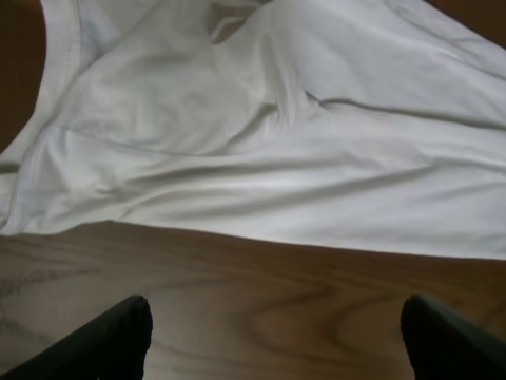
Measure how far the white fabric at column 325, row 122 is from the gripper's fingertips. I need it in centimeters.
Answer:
26.1 centimeters
